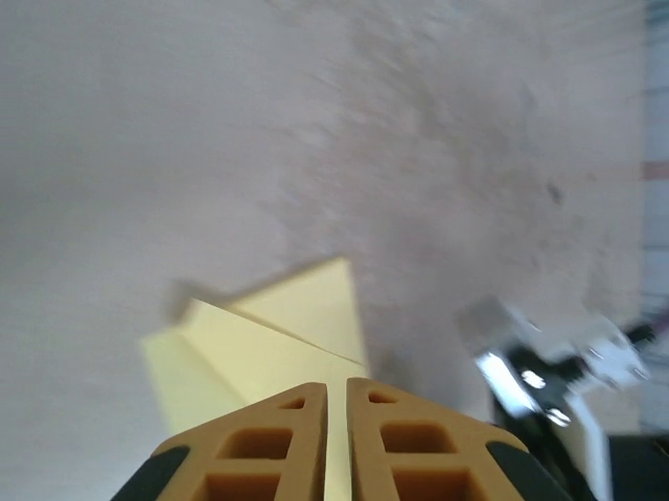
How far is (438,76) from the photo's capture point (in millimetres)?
244

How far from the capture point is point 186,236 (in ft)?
0.48

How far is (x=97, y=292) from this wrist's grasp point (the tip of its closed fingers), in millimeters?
85

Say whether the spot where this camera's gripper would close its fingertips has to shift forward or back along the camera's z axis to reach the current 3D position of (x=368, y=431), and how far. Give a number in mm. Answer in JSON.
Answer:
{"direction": "back", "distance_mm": 27}

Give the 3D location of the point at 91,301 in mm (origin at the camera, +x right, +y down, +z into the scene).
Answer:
(-75, 17, 127)

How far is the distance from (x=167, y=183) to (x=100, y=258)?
33 mm

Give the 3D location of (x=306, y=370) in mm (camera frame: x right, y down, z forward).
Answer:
(-11, 55, 185)

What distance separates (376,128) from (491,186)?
123mm

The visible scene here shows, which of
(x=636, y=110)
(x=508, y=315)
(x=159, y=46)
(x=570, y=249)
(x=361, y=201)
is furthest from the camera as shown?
(x=636, y=110)

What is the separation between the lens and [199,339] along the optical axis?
15.1cm

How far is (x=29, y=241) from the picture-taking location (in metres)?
0.12

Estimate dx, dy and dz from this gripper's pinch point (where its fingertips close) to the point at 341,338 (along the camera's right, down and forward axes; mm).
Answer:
(5, 10, 105)

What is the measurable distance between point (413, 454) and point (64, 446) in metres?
0.12

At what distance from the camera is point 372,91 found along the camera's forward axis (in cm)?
20.7

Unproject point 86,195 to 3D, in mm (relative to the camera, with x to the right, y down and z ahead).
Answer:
(-76, -16, 125)

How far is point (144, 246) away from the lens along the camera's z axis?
13.7 centimetres

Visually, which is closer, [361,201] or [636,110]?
[361,201]

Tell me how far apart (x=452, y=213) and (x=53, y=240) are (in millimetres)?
212

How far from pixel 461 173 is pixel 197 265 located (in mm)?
185

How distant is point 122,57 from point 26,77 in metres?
0.03

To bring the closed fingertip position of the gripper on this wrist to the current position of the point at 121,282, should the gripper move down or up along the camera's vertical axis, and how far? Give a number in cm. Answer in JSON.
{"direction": "up", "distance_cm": 2.3}

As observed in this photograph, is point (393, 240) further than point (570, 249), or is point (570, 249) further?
point (570, 249)

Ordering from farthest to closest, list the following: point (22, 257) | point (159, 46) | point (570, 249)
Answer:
point (570, 249) > point (159, 46) > point (22, 257)

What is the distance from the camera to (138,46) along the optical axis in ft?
0.44

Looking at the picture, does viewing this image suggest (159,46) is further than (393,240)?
No

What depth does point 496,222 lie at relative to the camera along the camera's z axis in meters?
0.30

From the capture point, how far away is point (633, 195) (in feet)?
1.82
